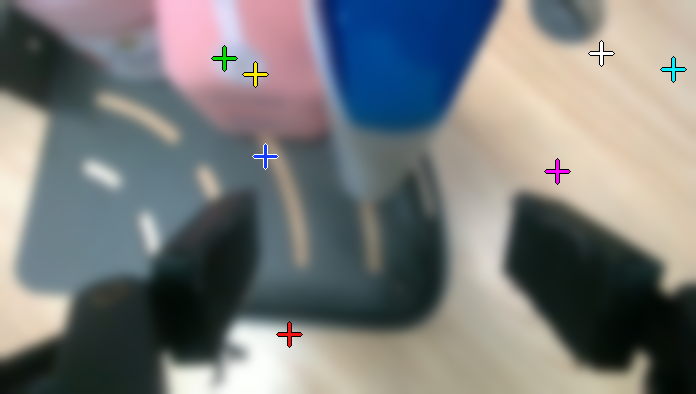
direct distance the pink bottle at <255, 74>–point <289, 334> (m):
0.134
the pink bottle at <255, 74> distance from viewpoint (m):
0.127
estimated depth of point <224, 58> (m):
0.120
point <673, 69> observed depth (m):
0.223
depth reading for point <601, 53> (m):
0.223
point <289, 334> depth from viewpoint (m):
0.191
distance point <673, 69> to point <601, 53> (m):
0.046
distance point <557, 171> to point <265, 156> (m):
0.171
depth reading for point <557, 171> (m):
0.210
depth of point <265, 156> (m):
0.203
